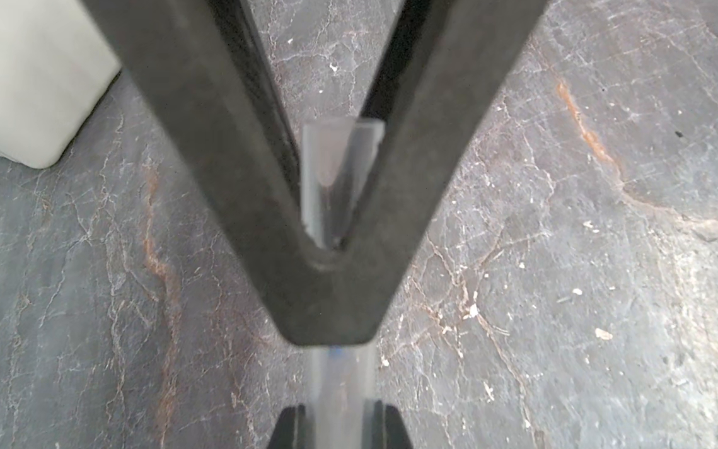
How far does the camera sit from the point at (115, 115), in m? 0.319 m.
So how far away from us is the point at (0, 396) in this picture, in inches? 9.7 in.
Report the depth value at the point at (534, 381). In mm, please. 193 mm.
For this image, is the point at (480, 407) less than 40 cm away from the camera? Yep.
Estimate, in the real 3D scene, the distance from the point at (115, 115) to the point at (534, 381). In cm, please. 33.0 cm.
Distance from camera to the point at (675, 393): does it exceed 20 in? Nope.
